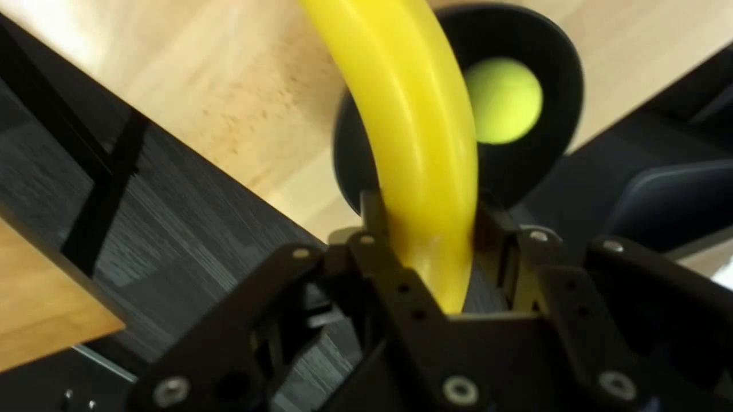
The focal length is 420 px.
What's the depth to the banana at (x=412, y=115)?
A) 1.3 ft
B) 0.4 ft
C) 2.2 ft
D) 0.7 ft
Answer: B) 0.4 ft
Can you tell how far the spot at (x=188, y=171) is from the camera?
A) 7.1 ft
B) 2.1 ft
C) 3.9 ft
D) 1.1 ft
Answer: C) 3.9 ft
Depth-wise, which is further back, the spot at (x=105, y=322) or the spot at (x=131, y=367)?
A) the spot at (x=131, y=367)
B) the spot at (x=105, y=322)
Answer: A) the spot at (x=131, y=367)
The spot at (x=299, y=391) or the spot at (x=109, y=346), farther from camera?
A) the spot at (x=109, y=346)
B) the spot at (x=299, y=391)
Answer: B) the spot at (x=299, y=391)
